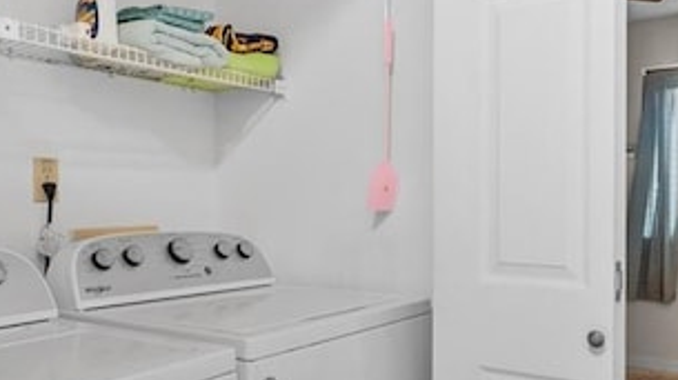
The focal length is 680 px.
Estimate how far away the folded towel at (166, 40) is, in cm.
167.9
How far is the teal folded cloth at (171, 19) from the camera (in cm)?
170.6
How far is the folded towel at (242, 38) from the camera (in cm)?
195.3
